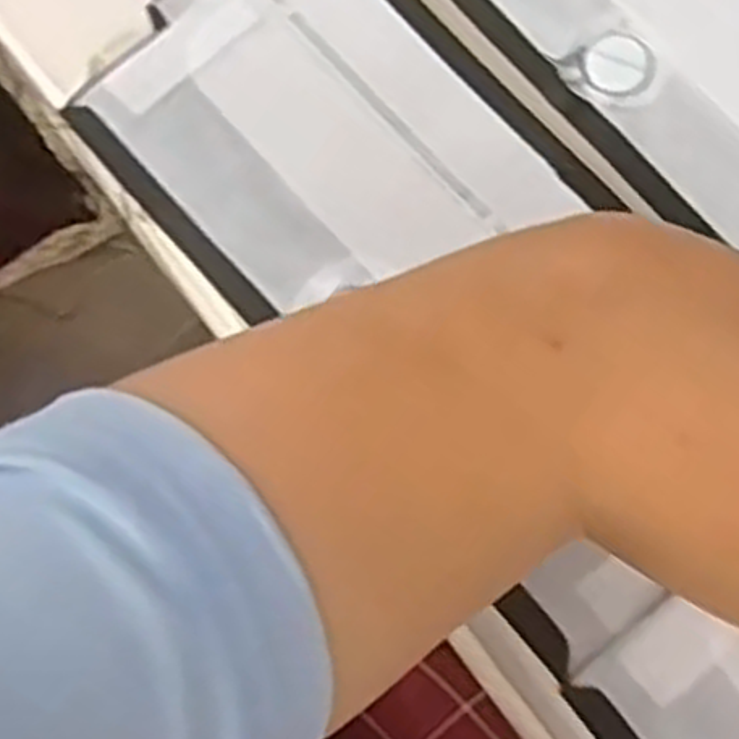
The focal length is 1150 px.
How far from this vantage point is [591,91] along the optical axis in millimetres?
353

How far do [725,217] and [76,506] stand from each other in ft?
0.74

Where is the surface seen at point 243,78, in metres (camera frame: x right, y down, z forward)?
(-0.037, -0.091, 0.369)

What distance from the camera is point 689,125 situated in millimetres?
348

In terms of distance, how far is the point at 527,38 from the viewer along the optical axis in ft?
1.18

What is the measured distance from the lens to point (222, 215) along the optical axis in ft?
1.19

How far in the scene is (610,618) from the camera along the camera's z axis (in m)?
0.31

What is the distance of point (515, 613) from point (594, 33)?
0.18m

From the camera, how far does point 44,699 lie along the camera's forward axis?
0.577 feet

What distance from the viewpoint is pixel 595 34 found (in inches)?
14.06

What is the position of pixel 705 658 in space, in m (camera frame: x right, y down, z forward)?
(0.091, 0.078, 0.302)

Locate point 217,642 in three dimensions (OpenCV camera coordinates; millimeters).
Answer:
(-23, 43, 188)

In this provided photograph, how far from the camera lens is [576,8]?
36.0cm

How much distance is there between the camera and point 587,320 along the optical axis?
0.22m
